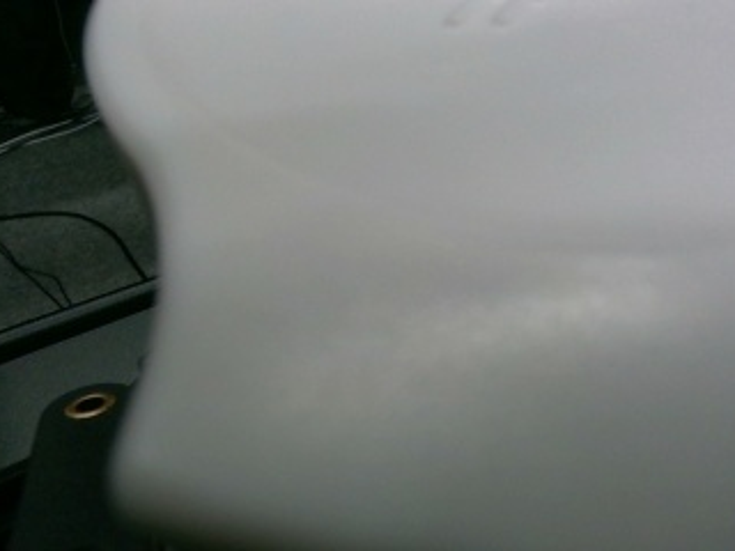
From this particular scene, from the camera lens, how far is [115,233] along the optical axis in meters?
1.56

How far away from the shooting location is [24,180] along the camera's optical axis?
1.64 m

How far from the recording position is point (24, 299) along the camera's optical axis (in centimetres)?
140.5

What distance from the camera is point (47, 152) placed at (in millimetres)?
1723

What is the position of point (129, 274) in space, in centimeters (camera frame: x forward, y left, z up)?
(148.5, 71.2, 0.3)

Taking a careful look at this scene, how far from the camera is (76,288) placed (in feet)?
4.74

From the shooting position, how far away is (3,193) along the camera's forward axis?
160.3 cm

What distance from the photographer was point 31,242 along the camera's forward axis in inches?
59.51

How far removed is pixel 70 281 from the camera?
1.45 meters

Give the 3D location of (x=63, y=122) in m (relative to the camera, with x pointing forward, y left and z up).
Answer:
(1.802, 1.111, 0.557)

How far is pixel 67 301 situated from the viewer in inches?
55.36

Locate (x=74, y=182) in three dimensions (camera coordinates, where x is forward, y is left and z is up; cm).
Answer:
(165.4, 98.0, 31.1)
